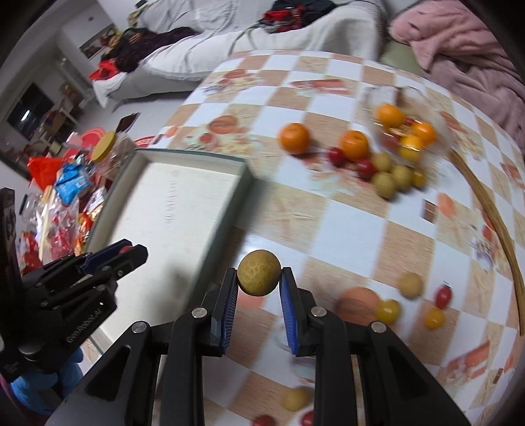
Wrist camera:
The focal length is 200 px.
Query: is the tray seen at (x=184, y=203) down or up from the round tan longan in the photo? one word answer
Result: up
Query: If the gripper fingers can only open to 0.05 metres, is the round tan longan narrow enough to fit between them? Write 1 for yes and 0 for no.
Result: 1
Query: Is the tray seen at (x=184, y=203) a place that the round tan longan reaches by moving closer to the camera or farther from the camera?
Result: farther
